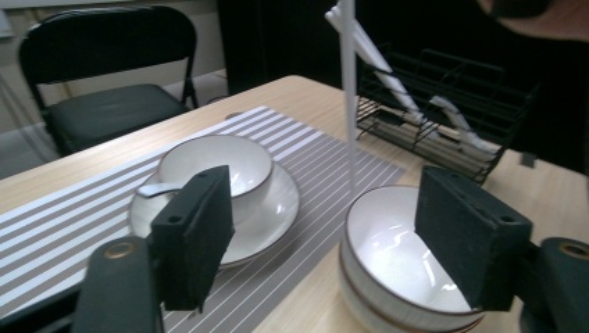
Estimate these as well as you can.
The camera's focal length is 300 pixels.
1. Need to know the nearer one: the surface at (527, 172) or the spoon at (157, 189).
spoon at (157, 189)
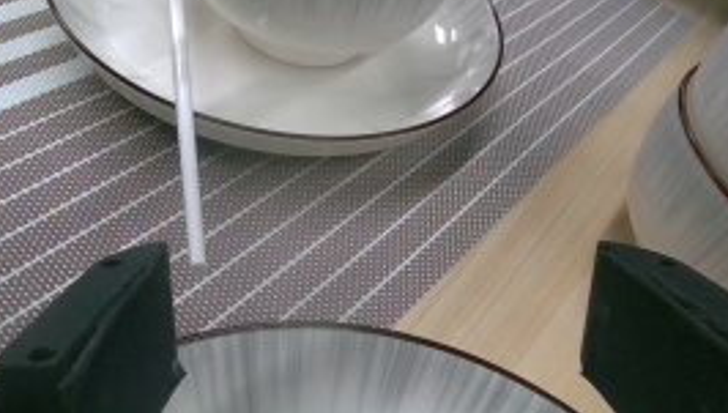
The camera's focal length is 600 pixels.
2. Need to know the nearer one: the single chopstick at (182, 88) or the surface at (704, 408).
surface at (704, 408)
